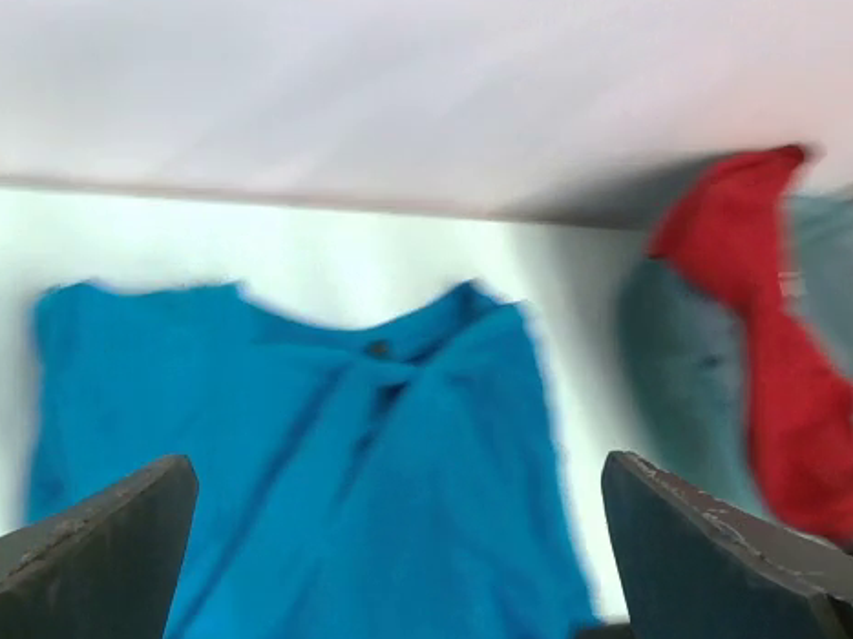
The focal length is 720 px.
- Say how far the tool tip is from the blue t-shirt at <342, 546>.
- Approximately 197 mm
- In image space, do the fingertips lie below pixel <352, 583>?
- No
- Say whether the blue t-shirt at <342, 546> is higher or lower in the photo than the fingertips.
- Lower
